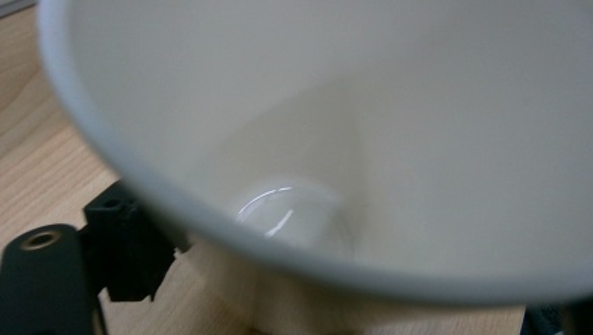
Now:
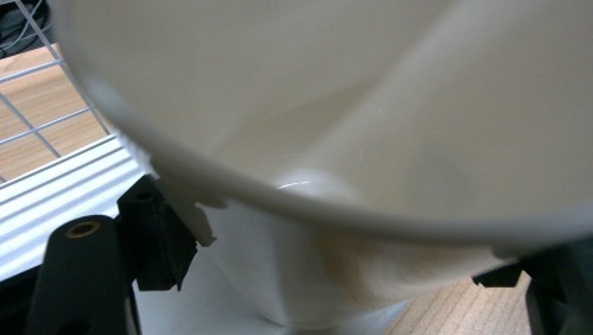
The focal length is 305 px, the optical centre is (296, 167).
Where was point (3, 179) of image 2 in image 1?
out of view
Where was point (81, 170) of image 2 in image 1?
out of view
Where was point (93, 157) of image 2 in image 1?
out of view
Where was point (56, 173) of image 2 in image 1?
out of view
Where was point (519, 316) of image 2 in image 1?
out of view
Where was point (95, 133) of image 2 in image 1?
out of view
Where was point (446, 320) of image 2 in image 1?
out of view
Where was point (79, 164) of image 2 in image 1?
out of view
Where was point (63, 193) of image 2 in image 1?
out of view
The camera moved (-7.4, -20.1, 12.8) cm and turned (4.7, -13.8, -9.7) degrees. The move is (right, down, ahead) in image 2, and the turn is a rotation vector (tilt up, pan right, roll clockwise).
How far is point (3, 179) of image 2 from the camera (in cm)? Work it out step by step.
Match in image 1: out of view, so can't triangulate
Depth ≈ 15.6 cm
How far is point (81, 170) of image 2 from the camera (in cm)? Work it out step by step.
Match in image 1: out of view, so can't triangulate
Depth ≈ 15.8 cm
